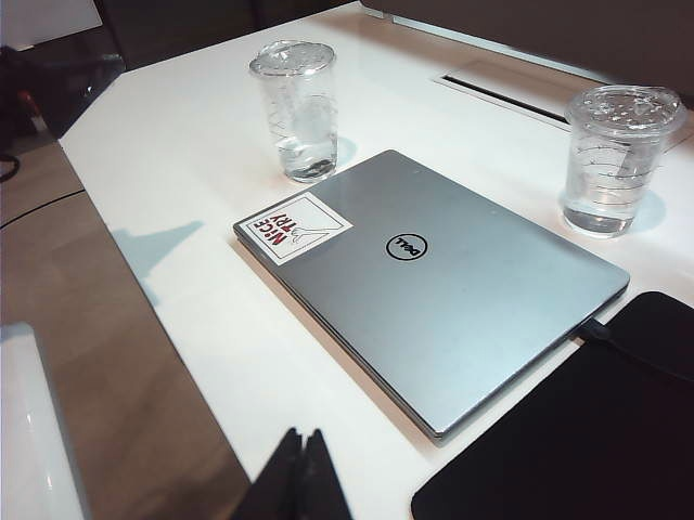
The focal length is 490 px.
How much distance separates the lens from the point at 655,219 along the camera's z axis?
0.507 meters

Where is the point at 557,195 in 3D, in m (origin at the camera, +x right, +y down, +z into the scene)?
(0.229, -0.070, 0.553)

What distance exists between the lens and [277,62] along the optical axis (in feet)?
1.787

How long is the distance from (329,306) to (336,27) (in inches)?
34.24

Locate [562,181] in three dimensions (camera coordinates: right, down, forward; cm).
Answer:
(24.2, -8.9, 57.4)

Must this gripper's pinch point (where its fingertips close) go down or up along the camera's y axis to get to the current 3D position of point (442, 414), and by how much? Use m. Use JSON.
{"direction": "down", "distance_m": 0.073}

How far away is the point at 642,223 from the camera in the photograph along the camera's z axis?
0.504 metres

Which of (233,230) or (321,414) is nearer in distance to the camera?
(321,414)

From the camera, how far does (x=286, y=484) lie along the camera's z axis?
8.2 centimetres

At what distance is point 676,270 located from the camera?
0.452m

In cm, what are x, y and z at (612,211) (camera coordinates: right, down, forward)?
(24.7, -4.5, 47.3)

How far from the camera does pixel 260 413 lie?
381 millimetres

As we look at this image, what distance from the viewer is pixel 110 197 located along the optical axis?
2.126ft

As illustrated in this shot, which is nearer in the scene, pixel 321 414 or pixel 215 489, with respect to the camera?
pixel 321 414

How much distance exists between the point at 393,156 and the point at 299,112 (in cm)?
12.9

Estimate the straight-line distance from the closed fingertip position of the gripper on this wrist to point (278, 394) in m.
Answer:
0.309

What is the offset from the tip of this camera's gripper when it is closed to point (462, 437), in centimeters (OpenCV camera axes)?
(8.6, 8.9, 25.4)

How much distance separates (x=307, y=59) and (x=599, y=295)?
382 mm

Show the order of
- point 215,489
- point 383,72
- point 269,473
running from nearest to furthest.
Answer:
point 269,473 < point 383,72 < point 215,489

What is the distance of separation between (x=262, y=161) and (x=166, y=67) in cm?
49.9

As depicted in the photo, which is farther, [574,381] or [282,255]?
[282,255]

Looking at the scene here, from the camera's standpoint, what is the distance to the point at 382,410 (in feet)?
1.220

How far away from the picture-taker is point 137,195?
2.112 ft

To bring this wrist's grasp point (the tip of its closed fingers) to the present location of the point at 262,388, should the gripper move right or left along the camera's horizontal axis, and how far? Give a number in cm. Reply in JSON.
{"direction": "left", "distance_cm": 6.4}

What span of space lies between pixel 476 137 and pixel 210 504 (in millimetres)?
906

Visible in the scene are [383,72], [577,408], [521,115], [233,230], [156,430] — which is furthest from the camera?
[156,430]

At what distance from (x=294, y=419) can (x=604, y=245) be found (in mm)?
340
